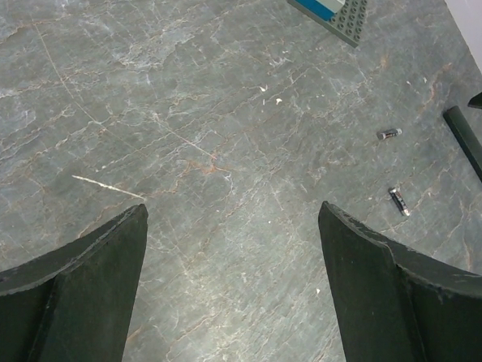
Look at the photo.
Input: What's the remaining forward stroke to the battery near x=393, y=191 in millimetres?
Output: 205
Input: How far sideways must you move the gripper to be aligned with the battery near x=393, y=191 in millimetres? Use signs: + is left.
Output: -220
